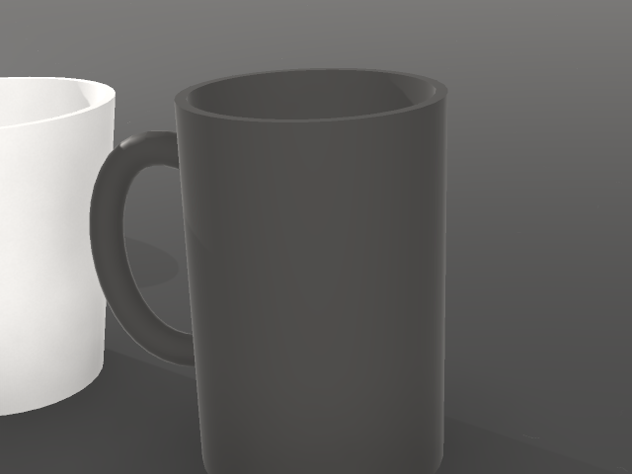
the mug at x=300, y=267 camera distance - 23.6 cm
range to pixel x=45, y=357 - 31.2 cm
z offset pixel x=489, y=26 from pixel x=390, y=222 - 86.8 cm
